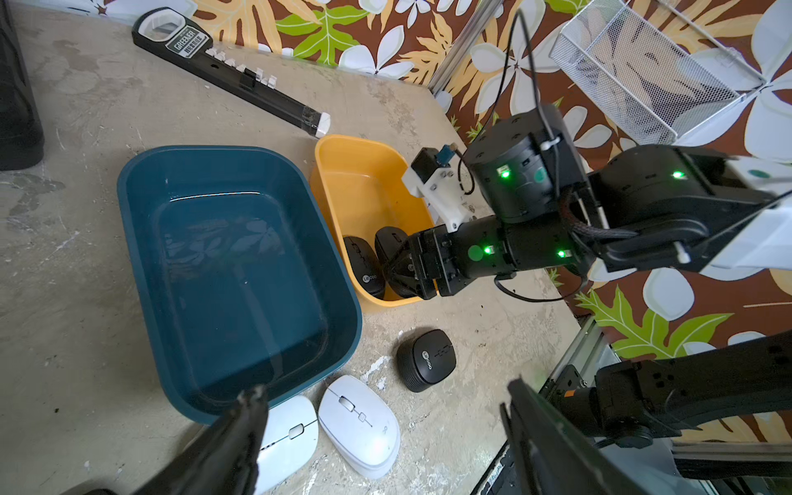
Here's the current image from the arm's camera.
Question: To move the blue bin at (240, 257) toward the frame edge it is already nearest, should the wrist yaw left or right?
Answer: right

Question: To slide the blue bin at (240, 257) toward the centre of the photo, which side of it should I push, right or left?
Answer: left

